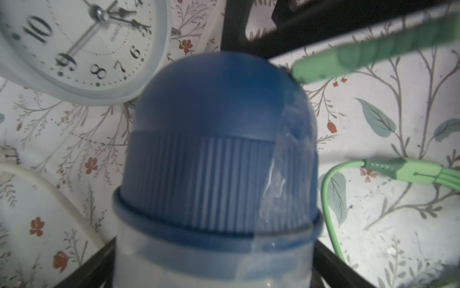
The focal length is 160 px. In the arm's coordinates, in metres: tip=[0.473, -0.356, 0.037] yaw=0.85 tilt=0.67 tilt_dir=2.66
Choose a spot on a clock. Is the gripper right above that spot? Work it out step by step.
Clock: pixel (83, 51)
Where the gripper would land: (225, 221)
Gap right in the image ≈ -0.068 m
Gap up in the image ≈ 0.095 m
Image right, in the arm's axes = (cos(yaw), sin(yaw)) = (cos(0.85), sin(0.85)) = (0.660, 0.751)
Image up, in the arm's axes = (-sin(yaw), cos(yaw)) = (-0.751, 0.660)
Move = gap right · image right + gap up · image up = -0.068 · (0.660, 0.751) + 0.095 · (-0.751, 0.660) = (-0.116, 0.012) m
New position = tip + move = (0.473, -0.356) + (-0.116, 0.012) = (0.357, -0.344) m
Distance to move = √((-0.116)² + 0.012²) = 0.117 m
Lined up (within 0.02 m)? 0.117 ≥ 0.02, so no
